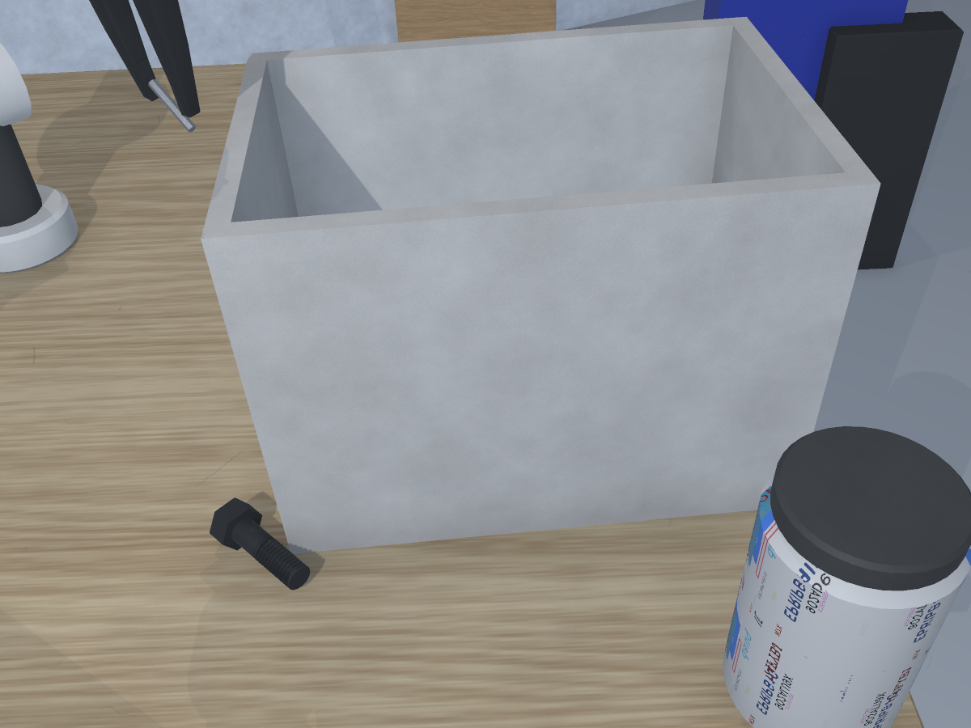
The jar near [845, 580] — depth, in millimeters?
357 mm
Camera-to-spot at pixel [871, 692] range, in millimeters?
397 mm
The bolt near [257, 542] is how far from the camera, in millimeters?
528 mm
